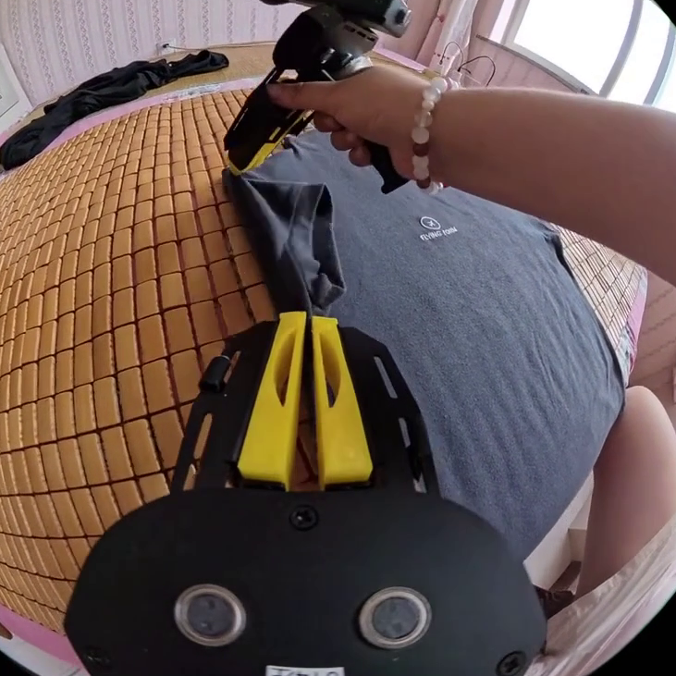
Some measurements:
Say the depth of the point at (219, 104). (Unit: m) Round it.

About 0.40 metres.

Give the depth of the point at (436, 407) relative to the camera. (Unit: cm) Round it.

About 23 centimetres.

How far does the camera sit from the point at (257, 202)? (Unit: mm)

About 258 millimetres.

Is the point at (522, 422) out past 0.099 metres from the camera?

Yep.

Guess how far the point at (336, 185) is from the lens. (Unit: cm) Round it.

About 33 centimetres.

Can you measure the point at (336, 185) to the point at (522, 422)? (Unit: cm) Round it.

About 38 centimetres.

